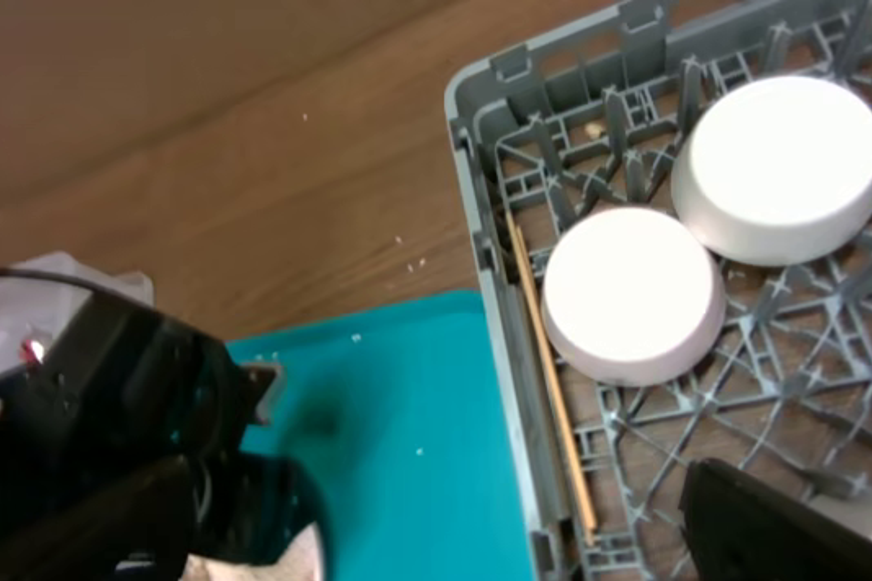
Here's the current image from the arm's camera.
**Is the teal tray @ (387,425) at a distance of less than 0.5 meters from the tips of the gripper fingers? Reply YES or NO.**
YES

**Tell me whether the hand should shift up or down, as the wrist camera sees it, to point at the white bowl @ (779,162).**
Up, in its own frame.

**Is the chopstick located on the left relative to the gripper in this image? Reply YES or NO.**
NO

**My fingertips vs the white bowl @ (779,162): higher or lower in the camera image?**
The fingertips are lower in the camera image.

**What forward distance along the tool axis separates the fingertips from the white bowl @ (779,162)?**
0.237 meters from the fingertips.

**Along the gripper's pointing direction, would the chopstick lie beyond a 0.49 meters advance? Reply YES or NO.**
NO

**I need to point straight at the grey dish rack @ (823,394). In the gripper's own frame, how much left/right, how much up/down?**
It's 0.245 meters to the right and 0.128 meters down.

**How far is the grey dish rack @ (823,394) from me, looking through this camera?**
The depth is 0.336 meters.

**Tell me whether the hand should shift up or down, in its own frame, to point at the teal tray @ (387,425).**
In the gripper's own frame, pointing straight at the teal tray @ (387,425) requires the gripper to move down.

